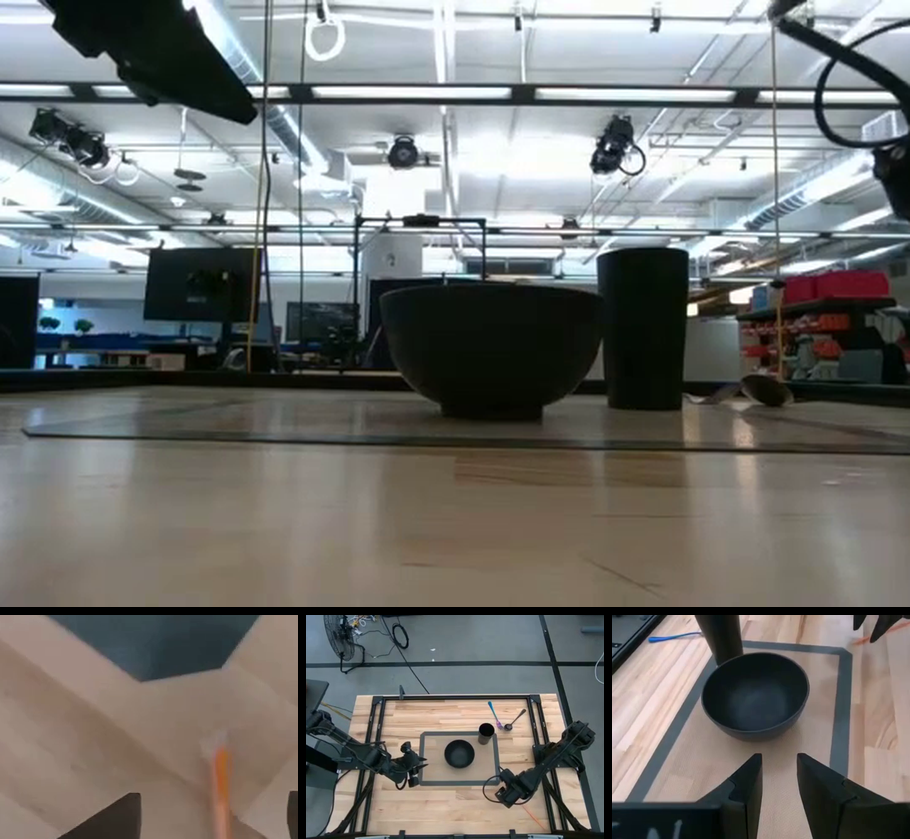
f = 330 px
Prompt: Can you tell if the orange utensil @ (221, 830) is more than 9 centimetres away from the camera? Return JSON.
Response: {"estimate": true}

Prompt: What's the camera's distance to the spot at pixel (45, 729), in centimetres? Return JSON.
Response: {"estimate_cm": 13}

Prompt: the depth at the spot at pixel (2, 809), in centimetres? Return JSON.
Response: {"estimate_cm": 14}

